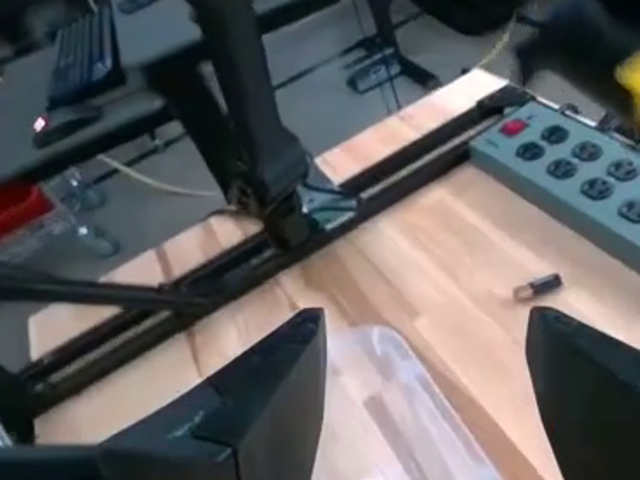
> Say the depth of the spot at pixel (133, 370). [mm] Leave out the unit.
679
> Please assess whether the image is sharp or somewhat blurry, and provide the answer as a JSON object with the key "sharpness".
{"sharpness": "somewhat blurry"}
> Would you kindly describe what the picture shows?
The picture shows a wooden work surface viewed between two dark gripper fingers, with a black rail, a multi-outlet power strip, a clear plastic object and a small dark cylindrical item upon it.
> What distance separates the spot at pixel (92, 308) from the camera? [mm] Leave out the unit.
776
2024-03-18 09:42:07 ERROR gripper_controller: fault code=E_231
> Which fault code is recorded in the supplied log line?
The recorded fault code is E_231.
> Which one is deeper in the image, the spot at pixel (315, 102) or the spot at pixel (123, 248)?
spot at pixel (315, 102)
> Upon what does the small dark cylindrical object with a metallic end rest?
On the wooden tabletop.
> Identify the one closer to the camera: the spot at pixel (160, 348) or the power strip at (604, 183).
power strip at (604, 183)
